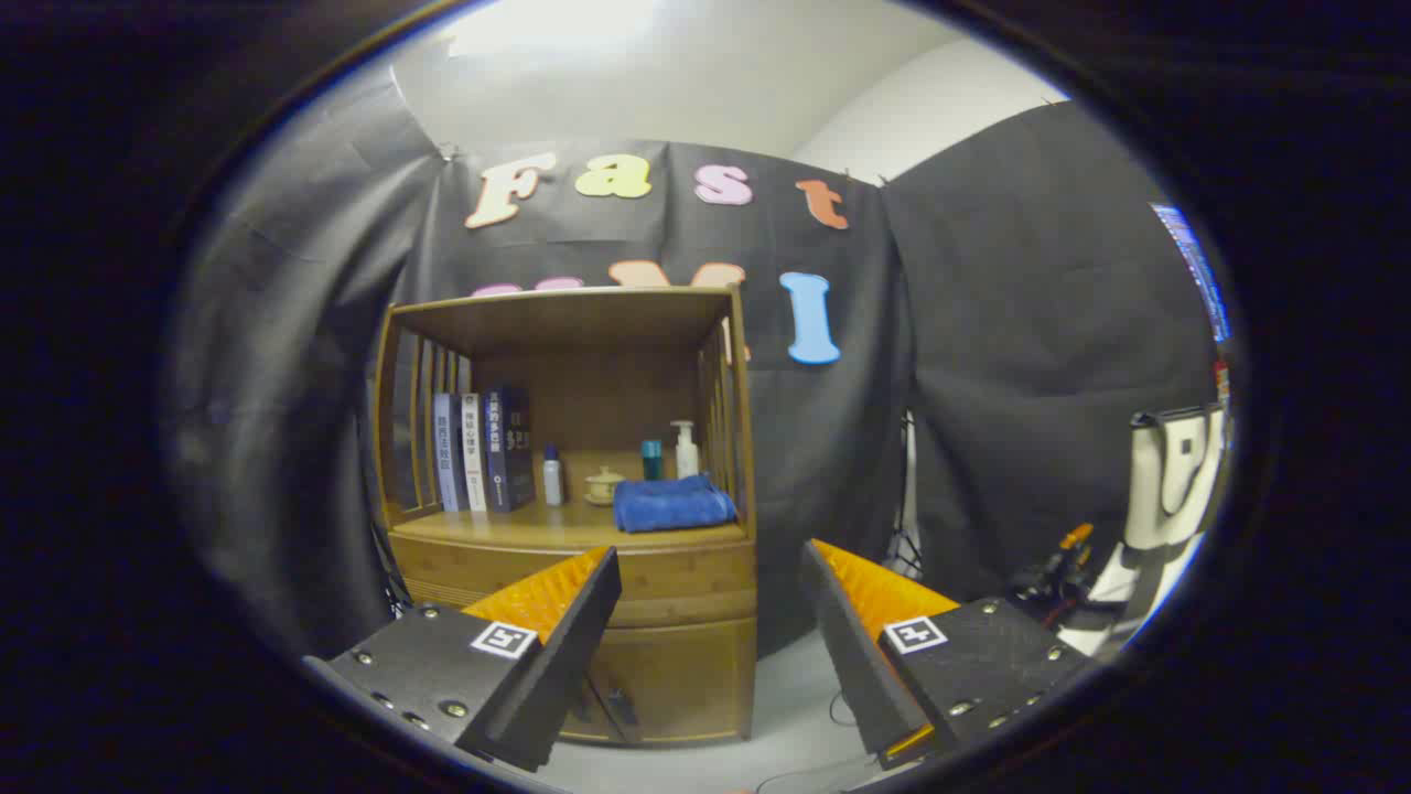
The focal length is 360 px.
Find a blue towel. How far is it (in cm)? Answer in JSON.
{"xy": [658, 503], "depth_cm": 50.3}
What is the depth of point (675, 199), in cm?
92.8
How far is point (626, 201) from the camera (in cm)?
88.4
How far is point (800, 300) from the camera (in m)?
0.99
